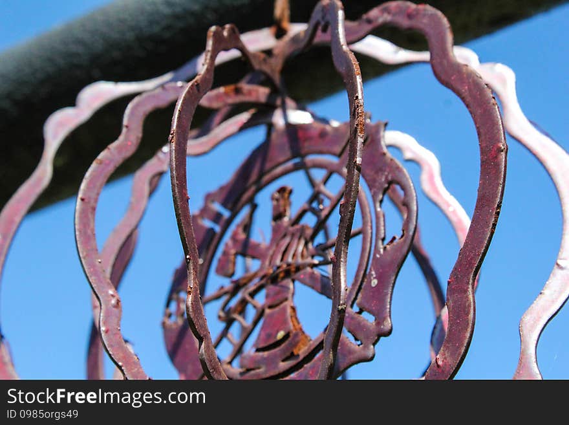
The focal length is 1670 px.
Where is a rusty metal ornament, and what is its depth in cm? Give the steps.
Pixel: (293, 258)
Endpoints: (196, 378), (376, 124)
Size in the image = √((376 - 196)² + (378 - 124)²) = 311 px
Real size ≈ 12.0 cm
Depth = focal length · real size / size in the image = 1670 · 12.0 / 311 = 64.4 cm
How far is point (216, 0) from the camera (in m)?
0.731
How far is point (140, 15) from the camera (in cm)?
74.6
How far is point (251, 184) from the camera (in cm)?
69.1
